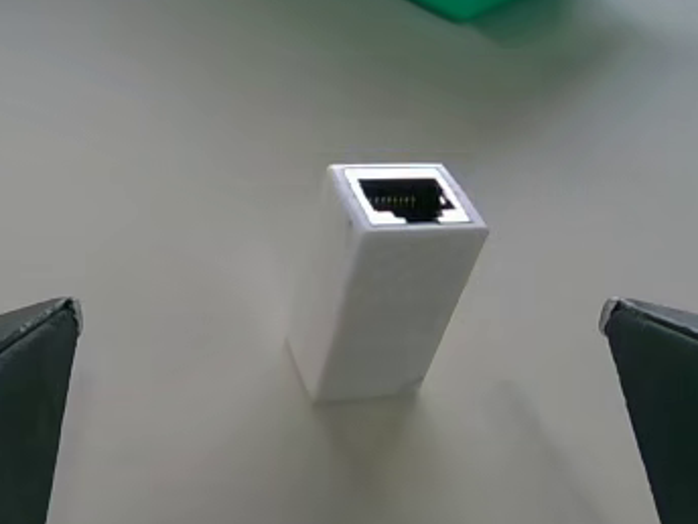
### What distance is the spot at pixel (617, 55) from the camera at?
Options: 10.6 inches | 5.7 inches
10.6 inches

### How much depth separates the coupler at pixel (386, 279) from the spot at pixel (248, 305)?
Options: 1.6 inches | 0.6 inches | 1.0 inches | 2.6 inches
1.0 inches

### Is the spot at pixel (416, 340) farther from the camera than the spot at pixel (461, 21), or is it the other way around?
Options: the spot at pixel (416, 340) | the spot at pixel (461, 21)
the spot at pixel (461, 21)

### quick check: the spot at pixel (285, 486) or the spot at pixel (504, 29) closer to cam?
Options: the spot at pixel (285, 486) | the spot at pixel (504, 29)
the spot at pixel (285, 486)

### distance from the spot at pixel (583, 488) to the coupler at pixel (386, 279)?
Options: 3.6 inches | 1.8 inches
1.8 inches

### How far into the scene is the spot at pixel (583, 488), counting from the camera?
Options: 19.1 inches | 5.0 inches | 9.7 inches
5.0 inches

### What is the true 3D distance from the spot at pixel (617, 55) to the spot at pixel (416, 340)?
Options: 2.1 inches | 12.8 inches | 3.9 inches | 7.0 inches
7.0 inches

